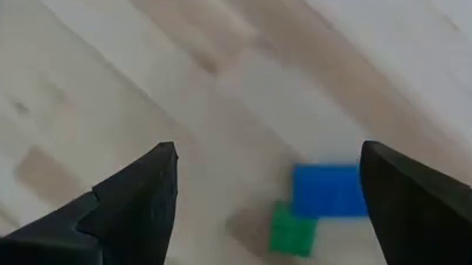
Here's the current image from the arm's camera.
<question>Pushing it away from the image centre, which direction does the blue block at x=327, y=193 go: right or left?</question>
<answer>right</answer>
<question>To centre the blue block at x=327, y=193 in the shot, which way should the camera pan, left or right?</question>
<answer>right</answer>
